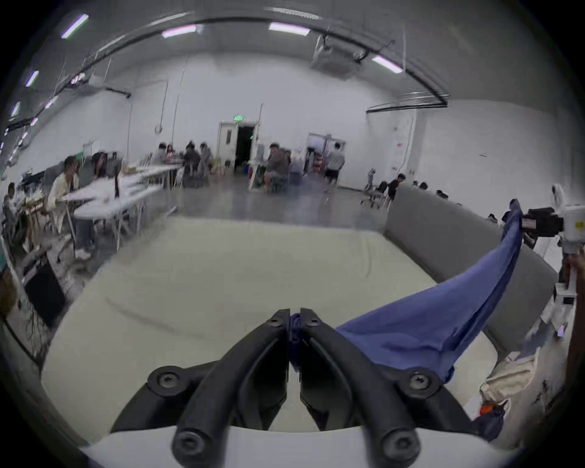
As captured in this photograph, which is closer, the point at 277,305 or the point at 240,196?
the point at 277,305

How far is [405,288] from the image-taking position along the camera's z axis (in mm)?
795

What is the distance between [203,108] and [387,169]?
27.847 feet

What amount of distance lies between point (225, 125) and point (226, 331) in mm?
7076

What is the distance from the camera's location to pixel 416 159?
5.712 metres

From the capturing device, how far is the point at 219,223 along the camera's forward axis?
1200 mm

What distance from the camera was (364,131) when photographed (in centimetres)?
629.8

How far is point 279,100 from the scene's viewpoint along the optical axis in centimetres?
531.4

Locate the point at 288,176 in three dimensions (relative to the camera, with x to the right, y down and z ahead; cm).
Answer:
(-11.2, -143.7, 413.6)

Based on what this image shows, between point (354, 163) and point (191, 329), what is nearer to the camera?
point (191, 329)

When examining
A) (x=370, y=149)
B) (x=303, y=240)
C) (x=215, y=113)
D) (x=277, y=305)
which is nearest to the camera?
(x=277, y=305)

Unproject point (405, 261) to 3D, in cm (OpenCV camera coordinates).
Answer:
(81.7, 19.3, 108.0)

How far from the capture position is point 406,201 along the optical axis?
3.990ft

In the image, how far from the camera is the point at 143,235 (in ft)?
2.825

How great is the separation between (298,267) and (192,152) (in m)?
4.404

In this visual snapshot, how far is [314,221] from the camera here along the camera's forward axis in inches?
123.30

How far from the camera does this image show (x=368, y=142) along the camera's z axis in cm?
654.4

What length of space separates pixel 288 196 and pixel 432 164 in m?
5.943

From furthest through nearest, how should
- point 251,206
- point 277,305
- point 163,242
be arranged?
point 251,206 > point 163,242 > point 277,305

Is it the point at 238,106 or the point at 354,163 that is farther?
the point at 354,163

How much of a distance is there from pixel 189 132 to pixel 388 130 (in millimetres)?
8636

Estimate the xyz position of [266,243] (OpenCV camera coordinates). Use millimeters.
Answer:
(-160, 54, 1040)

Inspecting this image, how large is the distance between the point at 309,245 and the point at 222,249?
1.754ft
